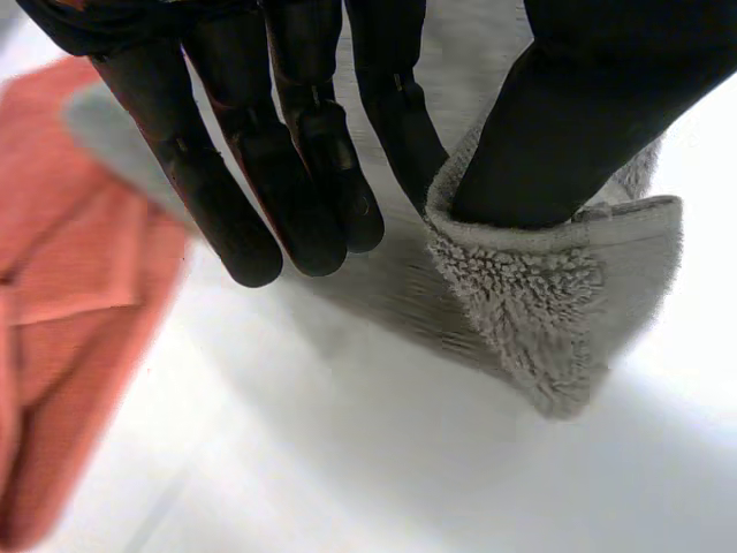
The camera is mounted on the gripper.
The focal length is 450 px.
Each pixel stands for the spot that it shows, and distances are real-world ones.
how far apart pixel (387, 304) and pixel (181, 441)
Roughly is fine.
Answer:
It comes to 0.13 metres.
how far apart pixel (308, 311) and pixel (35, 177)
Roughly is fine.
Answer:
It comes to 0.23 metres.
how far apart pixel (516, 532) and pixel (21, 404)
Roughly is fine.
Answer:
It comes to 0.28 metres.
Please determine whether pixel (387, 304) is closer to the camera than pixel (516, 532).
Answer:
No
Could you estimate how far pixel (181, 441) is from the camera? Roughly is fine.
Answer:
Roughly 0.24 metres from the viewpoint.
